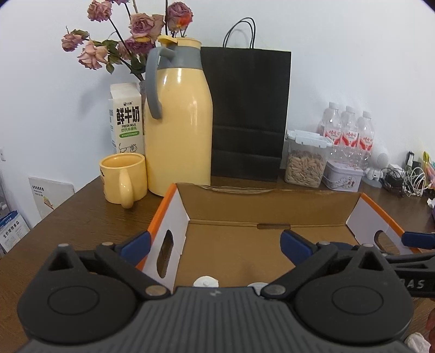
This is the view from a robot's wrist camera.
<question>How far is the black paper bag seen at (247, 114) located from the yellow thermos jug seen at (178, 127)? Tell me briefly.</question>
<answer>Looks like 19.1cm.</answer>
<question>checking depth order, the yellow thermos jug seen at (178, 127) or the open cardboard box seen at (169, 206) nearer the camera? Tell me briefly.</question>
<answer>The open cardboard box, it seems.</answer>
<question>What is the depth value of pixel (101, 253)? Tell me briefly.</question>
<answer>Its depth is about 8.1cm.</answer>
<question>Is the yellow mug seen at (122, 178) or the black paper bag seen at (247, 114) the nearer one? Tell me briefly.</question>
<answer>The yellow mug is closer.</answer>
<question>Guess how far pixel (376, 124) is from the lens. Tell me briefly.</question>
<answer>The depth is 50.0cm.</answer>
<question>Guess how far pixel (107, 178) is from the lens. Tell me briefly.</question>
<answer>Maybe 34.0cm.</answer>
